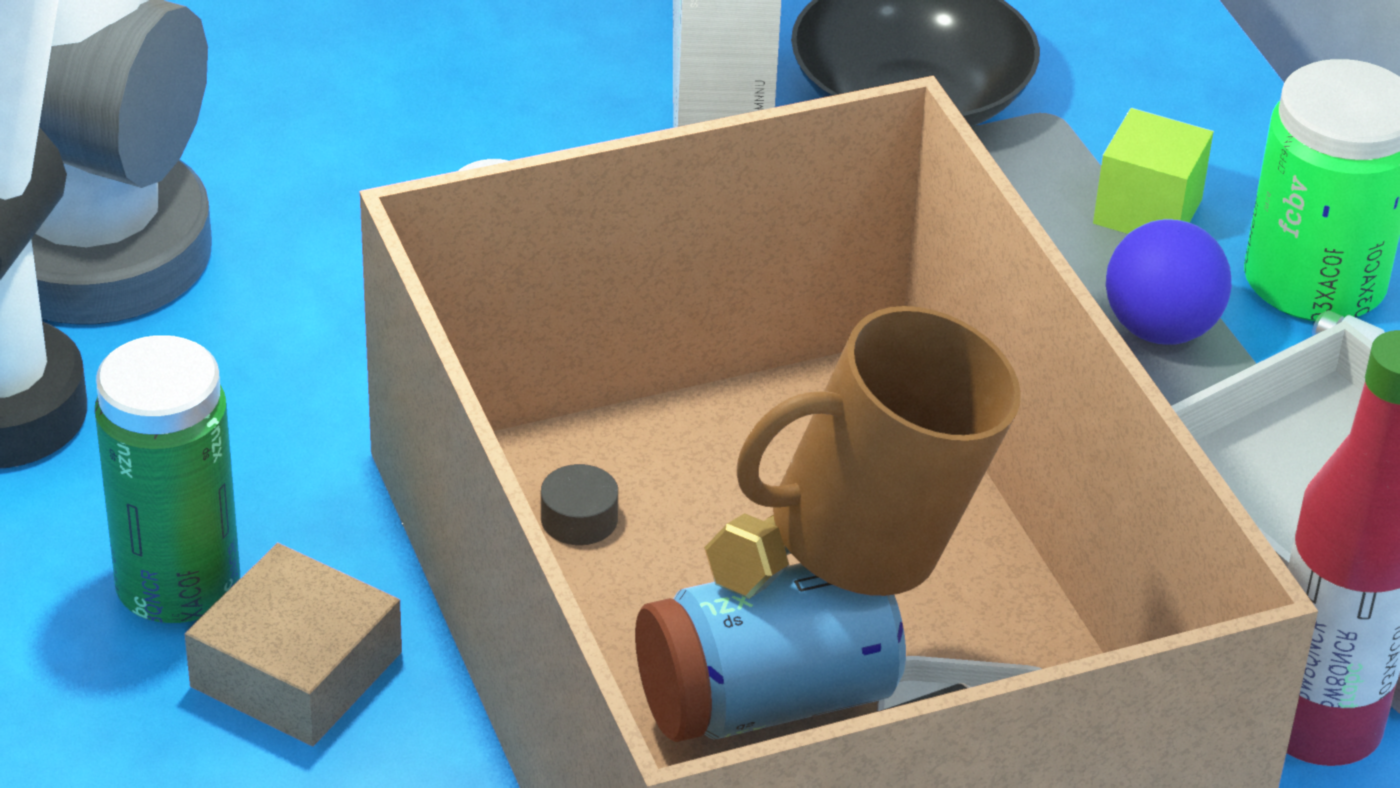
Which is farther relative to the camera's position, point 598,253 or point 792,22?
point 792,22

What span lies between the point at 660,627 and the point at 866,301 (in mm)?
312

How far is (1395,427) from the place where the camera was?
1.430 metres

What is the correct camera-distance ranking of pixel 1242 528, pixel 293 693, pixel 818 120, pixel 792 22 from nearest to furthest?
pixel 1242 528
pixel 293 693
pixel 818 120
pixel 792 22

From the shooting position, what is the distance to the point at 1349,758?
1550 mm

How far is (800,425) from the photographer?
1.712 metres

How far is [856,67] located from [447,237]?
16.59 inches

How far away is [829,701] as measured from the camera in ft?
4.952

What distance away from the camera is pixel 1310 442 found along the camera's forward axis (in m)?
1.715

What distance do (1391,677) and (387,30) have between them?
2.487ft

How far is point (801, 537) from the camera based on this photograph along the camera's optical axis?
4.883ft

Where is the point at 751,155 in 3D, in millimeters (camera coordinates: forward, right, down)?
(1643, 26, -119)

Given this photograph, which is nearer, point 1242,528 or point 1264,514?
point 1242,528

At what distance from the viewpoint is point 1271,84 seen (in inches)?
77.13

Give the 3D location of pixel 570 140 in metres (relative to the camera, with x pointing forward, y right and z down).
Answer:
(1.894, -0.074, -0.146)

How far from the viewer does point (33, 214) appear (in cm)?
160.1

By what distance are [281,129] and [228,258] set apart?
0.119 meters
